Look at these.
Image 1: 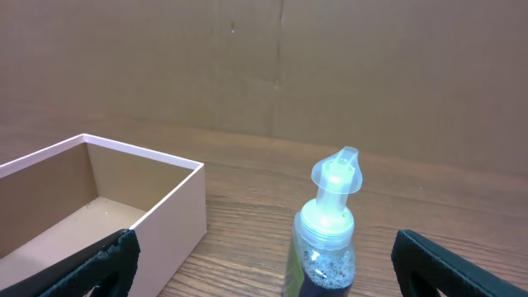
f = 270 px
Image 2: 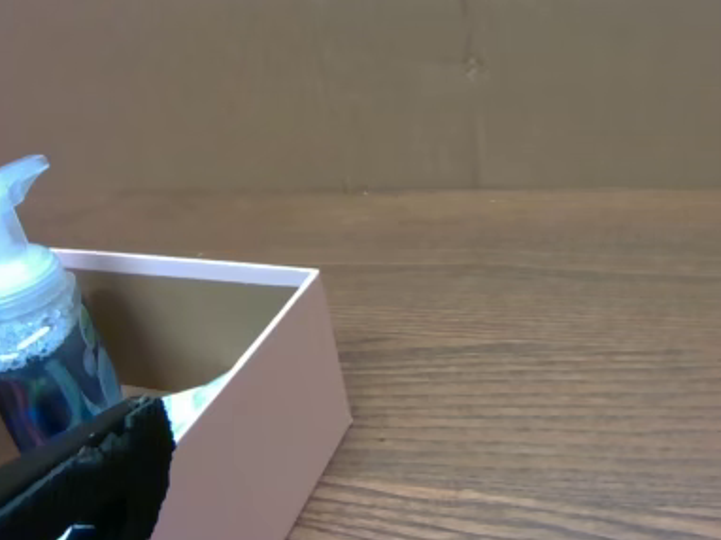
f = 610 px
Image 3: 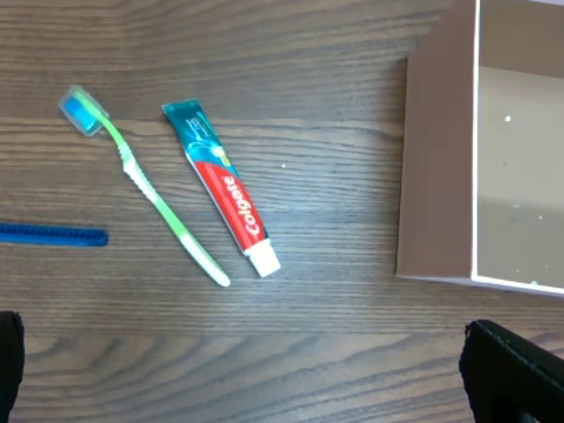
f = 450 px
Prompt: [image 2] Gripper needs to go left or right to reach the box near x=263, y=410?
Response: left

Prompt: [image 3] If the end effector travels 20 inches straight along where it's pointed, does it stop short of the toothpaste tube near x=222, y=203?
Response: no

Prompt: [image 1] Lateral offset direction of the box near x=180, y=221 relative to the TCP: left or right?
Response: left

